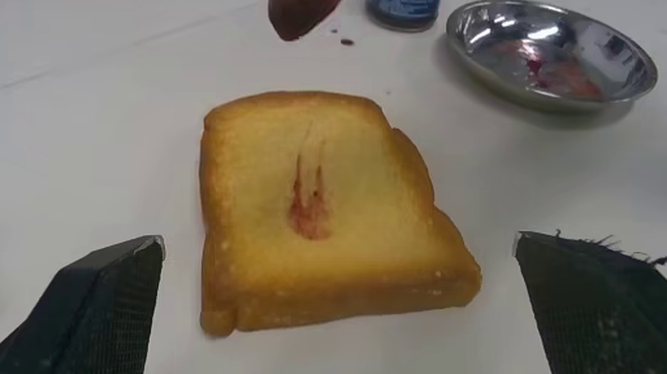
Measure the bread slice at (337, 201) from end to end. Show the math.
Real size ≈ 10.6 cm
Edges: (204, 219), (431, 190)
Size in pixels = √((431 - 204)² + (219 - 190)²) = 229 px
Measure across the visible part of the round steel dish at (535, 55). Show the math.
Real size ≈ 13.5 cm
Edges: (447, 31), (653, 87)
Size in pixels = √((653 - 447)² + (87 - 31)²) = 213 px
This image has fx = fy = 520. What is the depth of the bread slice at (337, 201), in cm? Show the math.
Distance from the camera = focal length × real size / size in pixels = 520 × 10.6 / 229 = 24.1 cm
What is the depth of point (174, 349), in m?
0.191
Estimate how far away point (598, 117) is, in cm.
33.7
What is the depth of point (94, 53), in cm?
32.5
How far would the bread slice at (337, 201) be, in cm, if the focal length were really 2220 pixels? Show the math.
Distance from the camera = focal length × real size / size in pixels = 2220 × 10.6 / 229 = 102.8 cm
